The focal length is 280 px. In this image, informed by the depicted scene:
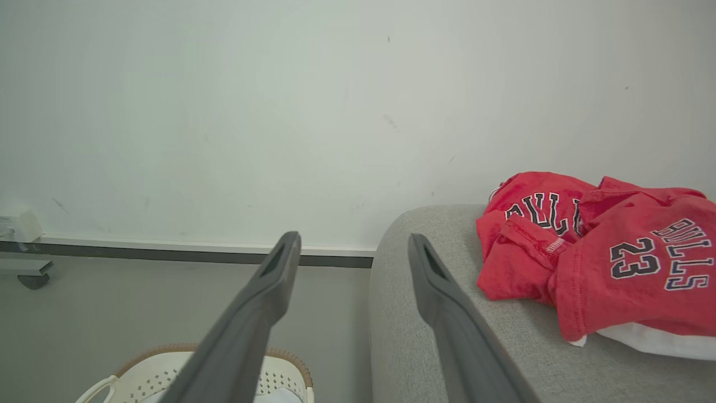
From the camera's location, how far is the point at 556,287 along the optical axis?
9.08 inches

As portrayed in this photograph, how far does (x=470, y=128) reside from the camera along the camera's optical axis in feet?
2.094

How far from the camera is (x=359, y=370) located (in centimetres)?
58.2

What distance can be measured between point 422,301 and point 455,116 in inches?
25.10

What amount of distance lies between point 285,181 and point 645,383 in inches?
27.57

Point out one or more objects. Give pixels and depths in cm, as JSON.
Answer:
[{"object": "clothing", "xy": [593, 290], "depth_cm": 20.8}, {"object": "seat", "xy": [559, 370], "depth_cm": 21.1}]

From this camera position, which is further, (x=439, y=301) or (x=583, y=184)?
(x=583, y=184)

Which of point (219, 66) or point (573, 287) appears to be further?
point (219, 66)

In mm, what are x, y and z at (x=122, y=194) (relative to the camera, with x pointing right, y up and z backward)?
(-642, 83, -723)

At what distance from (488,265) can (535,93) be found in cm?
52.9

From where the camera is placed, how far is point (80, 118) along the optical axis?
618mm

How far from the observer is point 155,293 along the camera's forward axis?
0.726 metres

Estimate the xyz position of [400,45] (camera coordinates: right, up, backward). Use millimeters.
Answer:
(89, 371, -553)

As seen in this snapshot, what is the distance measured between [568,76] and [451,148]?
28.9 centimetres

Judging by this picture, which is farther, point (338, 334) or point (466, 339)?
point (338, 334)

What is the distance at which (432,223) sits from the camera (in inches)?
16.84

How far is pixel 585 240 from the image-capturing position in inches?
9.69

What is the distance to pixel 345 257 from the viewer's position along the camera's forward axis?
0.827 meters
